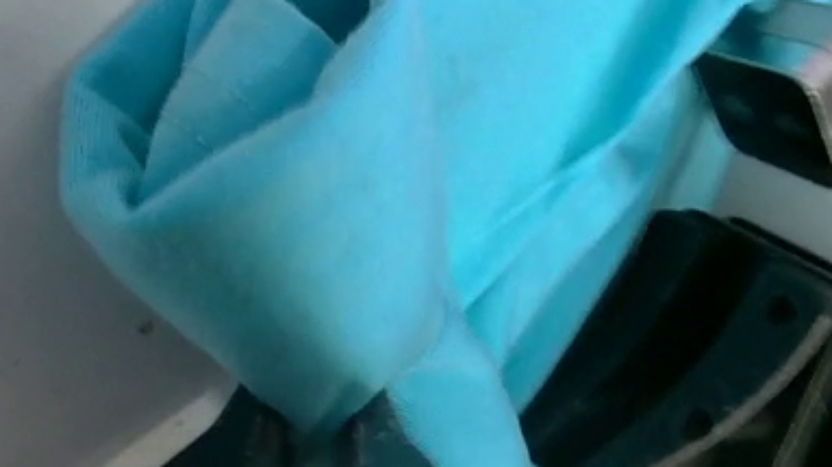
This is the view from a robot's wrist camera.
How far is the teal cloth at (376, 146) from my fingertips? 5.5 cm
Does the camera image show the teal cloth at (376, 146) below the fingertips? no
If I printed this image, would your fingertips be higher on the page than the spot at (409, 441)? yes
